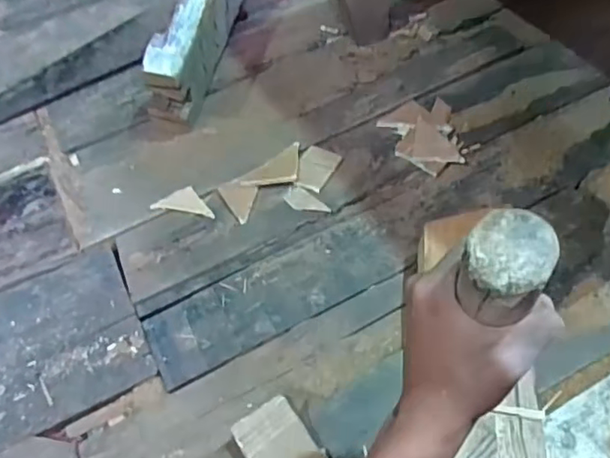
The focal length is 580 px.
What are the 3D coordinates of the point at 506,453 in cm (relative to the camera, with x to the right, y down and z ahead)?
(17.1, 19.1, 49.2)

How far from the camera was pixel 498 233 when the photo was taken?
11.75 inches

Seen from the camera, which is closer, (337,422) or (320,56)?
(337,422)

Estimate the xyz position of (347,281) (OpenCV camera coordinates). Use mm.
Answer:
(49, 61, 676)

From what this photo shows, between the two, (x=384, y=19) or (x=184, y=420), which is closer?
(x=184, y=420)

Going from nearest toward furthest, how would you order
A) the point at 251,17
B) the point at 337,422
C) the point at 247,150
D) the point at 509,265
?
the point at 509,265 → the point at 337,422 → the point at 247,150 → the point at 251,17

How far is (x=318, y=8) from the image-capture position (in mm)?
978

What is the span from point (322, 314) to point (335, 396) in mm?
98

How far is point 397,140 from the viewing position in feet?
2.575

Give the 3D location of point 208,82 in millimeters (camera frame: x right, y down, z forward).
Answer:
(-144, -219, 865)

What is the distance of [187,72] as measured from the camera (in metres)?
0.765

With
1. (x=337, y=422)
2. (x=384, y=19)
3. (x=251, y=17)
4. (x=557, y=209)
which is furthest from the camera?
(x=251, y=17)

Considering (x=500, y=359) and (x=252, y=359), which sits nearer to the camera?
(x=500, y=359)

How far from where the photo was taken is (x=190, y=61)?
0.767 metres

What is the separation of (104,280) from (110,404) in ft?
0.489

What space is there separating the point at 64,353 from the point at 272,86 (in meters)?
0.470

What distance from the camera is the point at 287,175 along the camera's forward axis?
2.483 feet

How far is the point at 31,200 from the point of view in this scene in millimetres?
768

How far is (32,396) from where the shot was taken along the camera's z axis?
0.624m

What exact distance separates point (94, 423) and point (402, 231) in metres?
0.409

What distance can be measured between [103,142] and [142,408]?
40.4 cm

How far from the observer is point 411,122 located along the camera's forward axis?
802 mm

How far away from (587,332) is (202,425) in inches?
16.32
